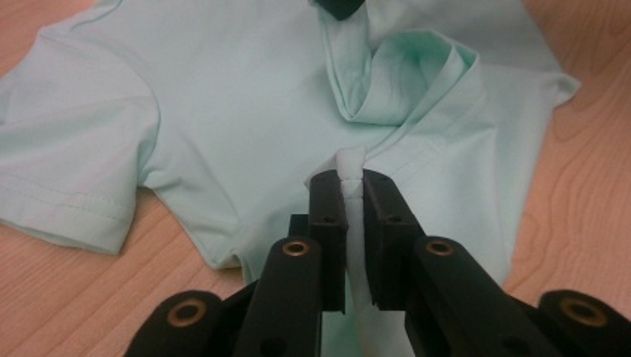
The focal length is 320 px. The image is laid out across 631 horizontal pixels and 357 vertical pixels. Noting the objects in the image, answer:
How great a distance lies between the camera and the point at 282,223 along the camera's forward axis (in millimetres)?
134

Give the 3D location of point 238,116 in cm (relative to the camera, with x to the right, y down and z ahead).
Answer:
(-4.2, -3.4, 17.6)

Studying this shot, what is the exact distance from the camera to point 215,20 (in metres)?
0.221

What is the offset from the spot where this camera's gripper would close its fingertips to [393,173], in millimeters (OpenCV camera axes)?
(25, -10, 30)

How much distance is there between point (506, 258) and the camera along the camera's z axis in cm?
12.6

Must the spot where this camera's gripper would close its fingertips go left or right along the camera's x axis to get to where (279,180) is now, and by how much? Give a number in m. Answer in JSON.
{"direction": "left", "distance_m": 0.027}

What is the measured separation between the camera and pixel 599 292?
0.426ft

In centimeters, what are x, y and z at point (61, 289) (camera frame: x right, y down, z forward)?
(-10.2, 4.5, 12.9)

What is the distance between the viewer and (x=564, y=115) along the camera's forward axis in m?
0.181

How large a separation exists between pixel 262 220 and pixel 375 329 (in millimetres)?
64

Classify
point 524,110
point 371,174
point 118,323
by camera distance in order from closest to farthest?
point 371,174 < point 118,323 < point 524,110

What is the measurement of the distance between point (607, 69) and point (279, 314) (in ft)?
0.851

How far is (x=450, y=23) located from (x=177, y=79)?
0.184m

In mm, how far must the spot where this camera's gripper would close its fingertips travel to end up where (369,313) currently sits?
39

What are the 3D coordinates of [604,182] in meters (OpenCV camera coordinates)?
(0.143, 0.002, 0.158)

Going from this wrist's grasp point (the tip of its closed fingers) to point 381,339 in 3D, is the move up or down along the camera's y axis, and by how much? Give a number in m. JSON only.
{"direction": "down", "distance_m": 0.037}

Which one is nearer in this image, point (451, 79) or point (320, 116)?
point (451, 79)

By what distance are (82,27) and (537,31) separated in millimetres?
312

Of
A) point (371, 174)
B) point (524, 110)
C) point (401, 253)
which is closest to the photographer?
point (401, 253)

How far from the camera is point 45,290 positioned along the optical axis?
0.129 metres

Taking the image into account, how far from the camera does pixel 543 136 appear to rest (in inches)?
6.72

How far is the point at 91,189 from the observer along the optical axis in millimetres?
141

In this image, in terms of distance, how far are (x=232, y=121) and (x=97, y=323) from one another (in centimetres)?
10.8

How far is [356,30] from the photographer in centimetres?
16.6

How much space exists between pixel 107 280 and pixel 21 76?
152mm

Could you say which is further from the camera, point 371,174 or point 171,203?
point 171,203

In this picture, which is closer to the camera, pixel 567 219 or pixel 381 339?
pixel 381 339
